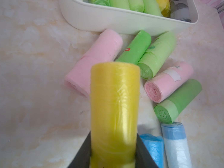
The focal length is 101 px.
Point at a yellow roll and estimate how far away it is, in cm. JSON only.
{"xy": [114, 97], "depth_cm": 6.3}
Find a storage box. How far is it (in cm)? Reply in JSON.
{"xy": [112, 19], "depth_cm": 20.2}
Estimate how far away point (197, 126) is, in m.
0.282
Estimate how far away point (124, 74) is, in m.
0.064
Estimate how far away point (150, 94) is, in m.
0.243
